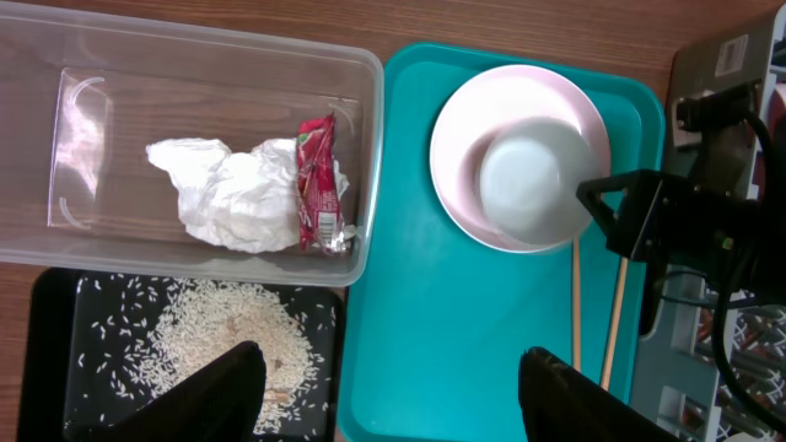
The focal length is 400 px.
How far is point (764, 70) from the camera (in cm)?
33.2
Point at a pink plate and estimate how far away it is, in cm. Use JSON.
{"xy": [517, 92], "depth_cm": 40.6}
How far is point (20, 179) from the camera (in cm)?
34.6
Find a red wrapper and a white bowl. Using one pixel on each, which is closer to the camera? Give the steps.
Red wrapper: pixel (321, 219), depth ≈ 36.2 cm
White bowl: pixel (542, 158), depth ≈ 41.7 cm
Comparison: 36.2 < 41.7
Closer: red wrapper
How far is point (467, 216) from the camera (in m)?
0.405
